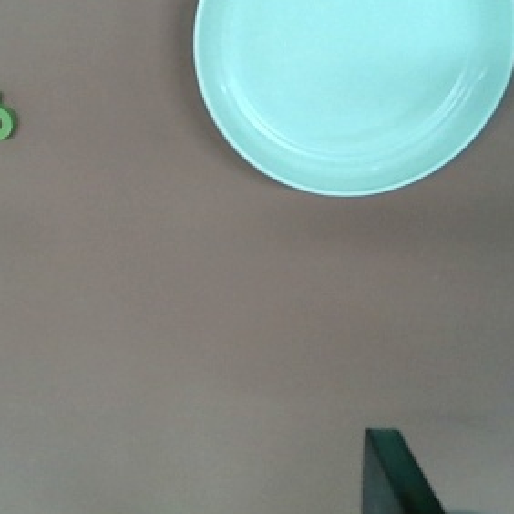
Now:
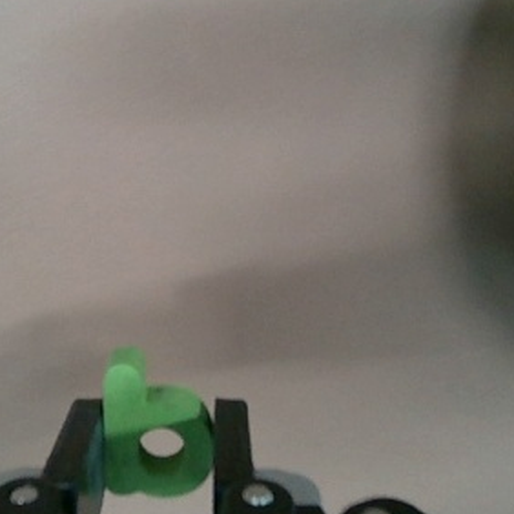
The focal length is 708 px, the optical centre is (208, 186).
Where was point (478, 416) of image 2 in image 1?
[178, 156]
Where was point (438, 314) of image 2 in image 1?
[164, 99]
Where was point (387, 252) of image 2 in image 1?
[144, 63]
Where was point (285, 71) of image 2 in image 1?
out of view
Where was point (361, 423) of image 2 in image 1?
[123, 145]
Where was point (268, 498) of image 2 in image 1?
on the gripper
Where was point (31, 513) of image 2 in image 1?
on the gripper
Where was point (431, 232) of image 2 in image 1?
[164, 58]
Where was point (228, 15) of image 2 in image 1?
out of view
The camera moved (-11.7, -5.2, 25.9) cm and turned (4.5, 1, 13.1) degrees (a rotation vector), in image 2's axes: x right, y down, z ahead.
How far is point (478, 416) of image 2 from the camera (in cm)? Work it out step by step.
In image 1: (178, 156)
Lens distortion: small
Without the rotation = (178, 156) rotated by (-4.5, -1, -13.1) degrees = (166, 220)
Shift in x = 166 − 478 = -312 px
Pixels from centre = 166 − 208 = -42 px
Depth = (focal length × move right − pixels from centre × move ahead) / shift = (708 × (-11.7) − (-42) × 25.9) / (-312) = (-8283.6 − (-1087.8)) / (-312) = -7195.8 / (-312) = 23.1 cm
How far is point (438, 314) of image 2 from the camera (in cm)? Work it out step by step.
In image 1: (164, 99)
Lens distortion: small
Without the rotation = (164, 99) rotated by (-4.5, -1, -13.1) degrees = (140, 168)
Shift in x = 140 − 438 = -298 px
Pixels from centre = 140 − 208 = -68 px
Depth = (focal length × move right − pixels from centre × move ahead) / shift = (708 × (-11.7) − (-68) × 25.9) / (-298) = (-8283.6 − (-1761.2)) / (-298) = -6522.4 / (-298) = 21.9 cm
